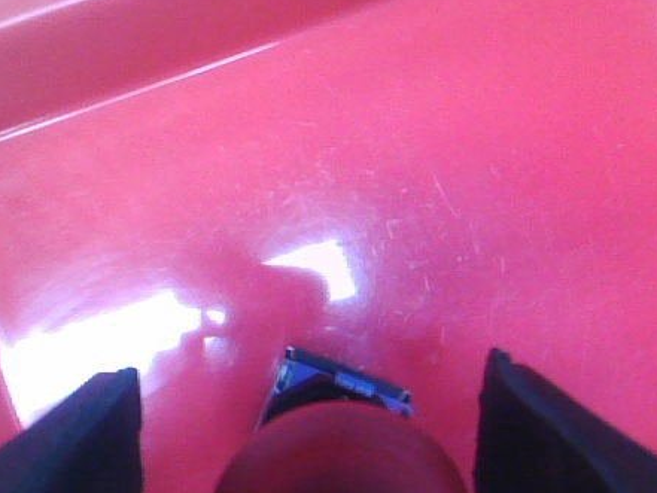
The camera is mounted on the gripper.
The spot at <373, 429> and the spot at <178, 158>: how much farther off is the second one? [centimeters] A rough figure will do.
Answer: Approx. 7 centimeters
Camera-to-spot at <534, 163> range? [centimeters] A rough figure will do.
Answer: Approx. 19 centimeters
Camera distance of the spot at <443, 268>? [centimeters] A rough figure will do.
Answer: Approx. 18 centimeters
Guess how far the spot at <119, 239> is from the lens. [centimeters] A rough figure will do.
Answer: Approx. 18 centimeters
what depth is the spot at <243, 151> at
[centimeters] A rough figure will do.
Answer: Approx. 18 centimeters
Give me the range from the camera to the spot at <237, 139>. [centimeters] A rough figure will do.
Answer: Approx. 18 centimeters
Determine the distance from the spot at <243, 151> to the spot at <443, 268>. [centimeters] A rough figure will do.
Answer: Approx. 6 centimeters
